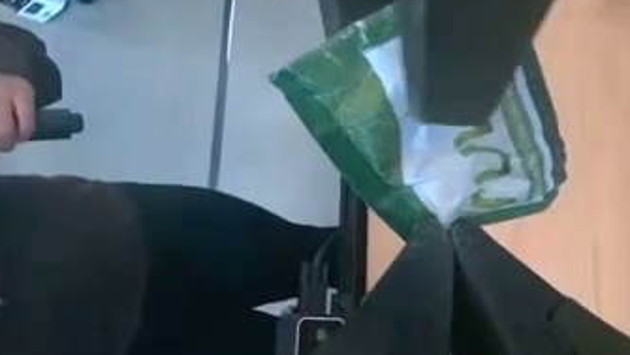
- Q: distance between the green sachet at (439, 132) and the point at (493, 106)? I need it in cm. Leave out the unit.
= 1.0
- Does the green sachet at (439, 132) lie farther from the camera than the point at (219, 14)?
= nope
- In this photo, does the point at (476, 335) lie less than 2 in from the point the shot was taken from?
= nope
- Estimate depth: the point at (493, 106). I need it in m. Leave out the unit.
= 0.091
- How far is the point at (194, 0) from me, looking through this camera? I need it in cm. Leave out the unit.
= 252.1
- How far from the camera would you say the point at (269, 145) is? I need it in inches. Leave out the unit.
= 75.1
